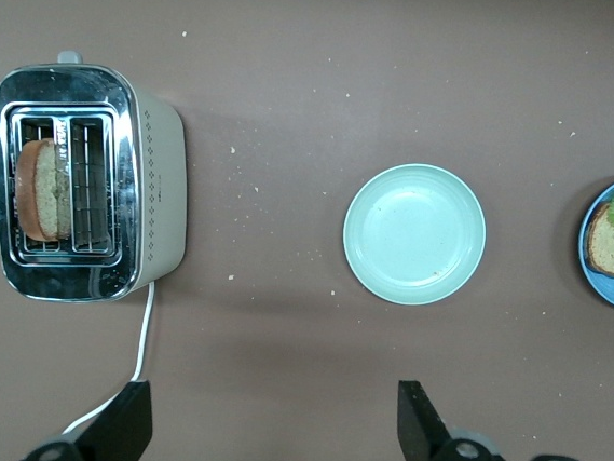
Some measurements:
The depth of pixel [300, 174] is 599 mm.
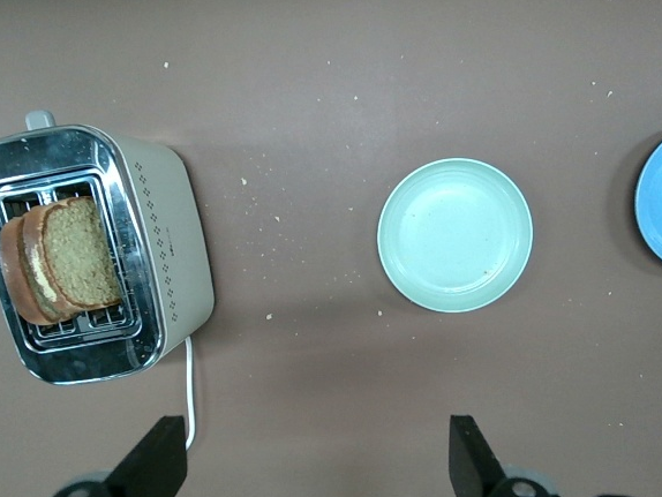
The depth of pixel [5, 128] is 601 mm.
